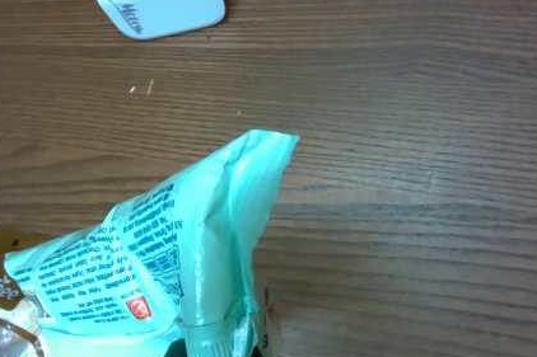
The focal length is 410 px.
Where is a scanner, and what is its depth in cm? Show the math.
Pixel: (159, 9)
Endpoints: (104, 13), (224, 13)
Size in the image = 224 - 104 = 120 px
Physical size ~ 8.8 cm
Distance from the camera = focal length * physical size / size in the image = 410 * 8.8 / 120 = 30.1 cm
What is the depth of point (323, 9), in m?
0.294
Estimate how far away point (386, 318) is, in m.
0.261
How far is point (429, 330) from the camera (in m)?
0.253
